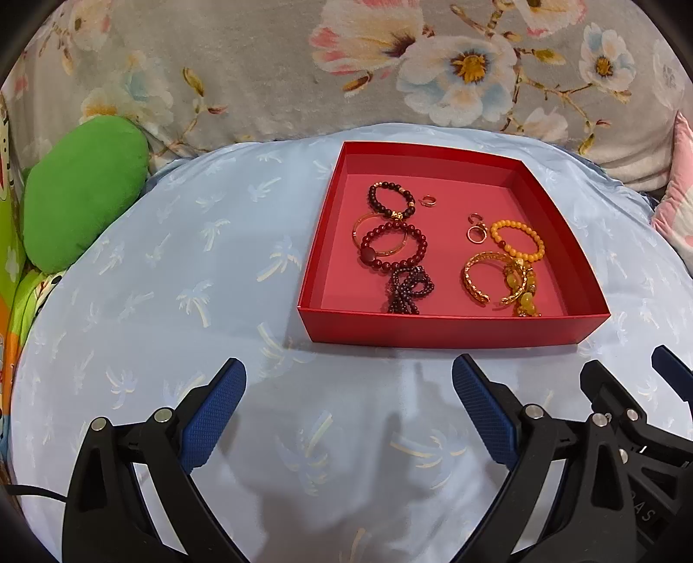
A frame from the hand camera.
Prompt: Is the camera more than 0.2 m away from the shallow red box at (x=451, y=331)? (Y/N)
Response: N

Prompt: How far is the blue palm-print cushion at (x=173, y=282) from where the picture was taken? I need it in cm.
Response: 23.2 cm

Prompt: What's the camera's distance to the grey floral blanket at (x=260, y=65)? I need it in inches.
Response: 12.2 in

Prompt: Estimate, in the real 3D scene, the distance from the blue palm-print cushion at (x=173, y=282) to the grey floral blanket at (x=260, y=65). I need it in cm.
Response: 36.2 cm

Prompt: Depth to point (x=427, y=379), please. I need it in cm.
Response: 16.6 cm

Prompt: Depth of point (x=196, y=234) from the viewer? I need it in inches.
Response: 10.8 in

